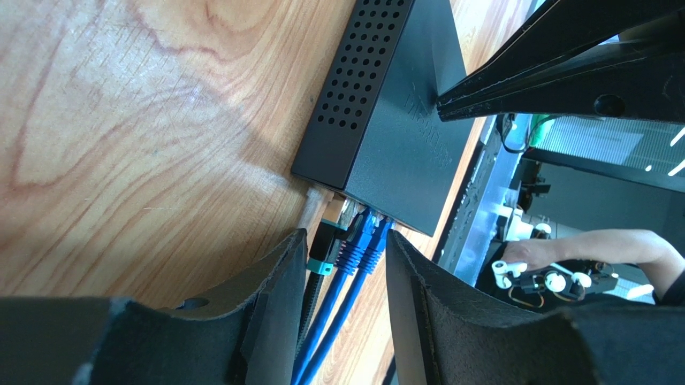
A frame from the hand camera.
estimated depth of the spot at pixel (85, 245)	3.1 inches
estimated depth of the spot at pixel (90, 49)	2.7 inches
estimated depth of the spot at pixel (568, 19)	4.2 inches
estimated depth of the spot at pixel (667, 214)	127.6 inches
